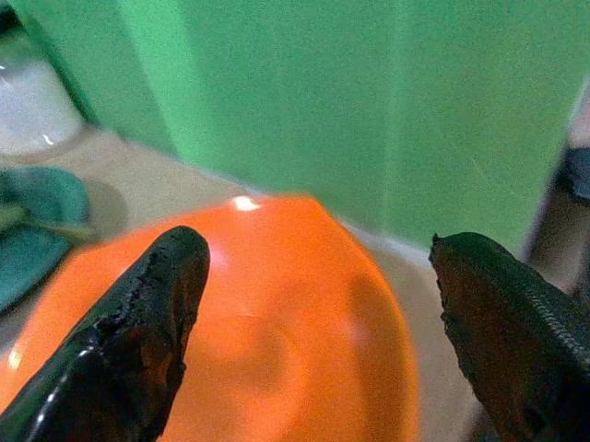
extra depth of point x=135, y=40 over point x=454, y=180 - 11 centimeters.
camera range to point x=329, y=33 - 21 centimeters.
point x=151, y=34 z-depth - 32 centimeters.
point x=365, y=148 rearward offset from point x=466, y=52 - 7 centimeters.
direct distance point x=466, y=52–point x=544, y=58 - 3 centimeters.
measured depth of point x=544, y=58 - 16 centimeters.
